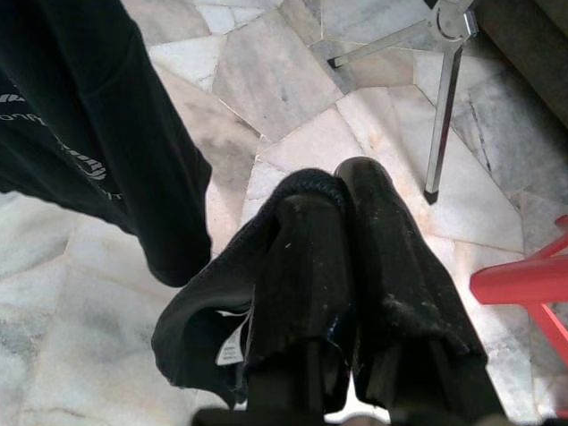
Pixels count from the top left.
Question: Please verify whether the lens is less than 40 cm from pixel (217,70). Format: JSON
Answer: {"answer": false}

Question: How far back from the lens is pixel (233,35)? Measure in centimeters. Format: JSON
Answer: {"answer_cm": 91.6}

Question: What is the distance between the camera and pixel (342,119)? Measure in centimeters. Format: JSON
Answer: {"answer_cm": 87.1}

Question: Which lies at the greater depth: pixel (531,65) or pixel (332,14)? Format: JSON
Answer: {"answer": "pixel (332,14)"}

